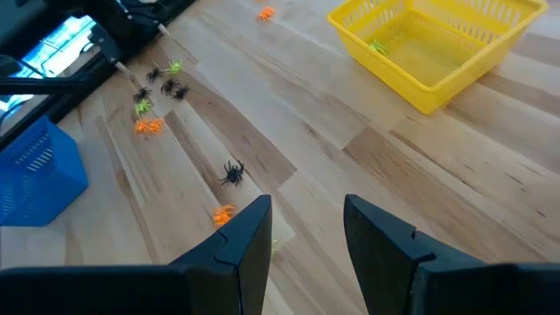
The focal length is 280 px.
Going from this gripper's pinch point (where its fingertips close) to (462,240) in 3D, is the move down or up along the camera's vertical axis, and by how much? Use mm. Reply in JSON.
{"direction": "down", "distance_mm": 44}

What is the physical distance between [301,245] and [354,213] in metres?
0.178

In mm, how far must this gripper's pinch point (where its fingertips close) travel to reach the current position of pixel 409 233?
42

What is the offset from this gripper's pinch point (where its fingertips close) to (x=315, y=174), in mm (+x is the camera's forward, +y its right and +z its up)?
(177, 19, 2)

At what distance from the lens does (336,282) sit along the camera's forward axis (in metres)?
0.234

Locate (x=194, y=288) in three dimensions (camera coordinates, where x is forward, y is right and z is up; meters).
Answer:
(0.035, -0.011, -0.016)

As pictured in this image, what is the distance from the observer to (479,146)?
0.240m

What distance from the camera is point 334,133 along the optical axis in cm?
30.0

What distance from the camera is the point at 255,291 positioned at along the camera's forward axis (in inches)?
2.93

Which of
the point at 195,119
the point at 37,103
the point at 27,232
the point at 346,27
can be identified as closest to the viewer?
the point at 346,27

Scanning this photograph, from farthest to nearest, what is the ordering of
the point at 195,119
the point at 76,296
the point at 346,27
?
the point at 195,119 > the point at 346,27 > the point at 76,296

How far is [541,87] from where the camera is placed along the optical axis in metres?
0.243

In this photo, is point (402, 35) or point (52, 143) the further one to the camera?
point (52, 143)

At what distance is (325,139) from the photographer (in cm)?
30.1

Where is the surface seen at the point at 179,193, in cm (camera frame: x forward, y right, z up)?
(34.3, -12.9, -4.4)

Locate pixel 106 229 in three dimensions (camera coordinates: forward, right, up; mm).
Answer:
(362, -232, -93)

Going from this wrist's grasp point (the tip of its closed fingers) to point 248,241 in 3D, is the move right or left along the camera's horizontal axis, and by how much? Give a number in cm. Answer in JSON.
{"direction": "left", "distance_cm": 2.0}

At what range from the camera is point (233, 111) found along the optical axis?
14.71 inches

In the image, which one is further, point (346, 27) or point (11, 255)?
point (11, 255)

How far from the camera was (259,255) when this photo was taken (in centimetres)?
7.6

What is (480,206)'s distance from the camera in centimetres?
21.9

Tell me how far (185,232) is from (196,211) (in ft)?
0.084

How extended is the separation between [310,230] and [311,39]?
25.5 cm

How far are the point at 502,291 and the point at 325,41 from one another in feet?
1.217

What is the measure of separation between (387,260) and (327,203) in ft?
0.648

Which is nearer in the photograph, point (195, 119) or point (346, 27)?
point (346, 27)

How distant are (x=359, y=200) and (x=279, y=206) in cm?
19.1
